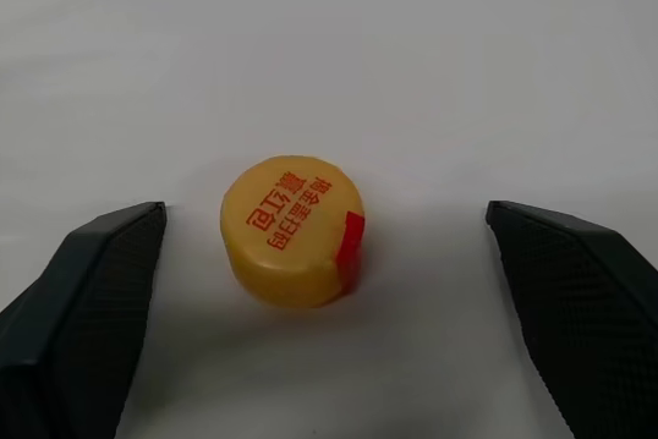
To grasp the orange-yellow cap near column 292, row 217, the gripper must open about 2.7cm.
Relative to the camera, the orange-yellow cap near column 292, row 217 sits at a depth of 9.2cm.
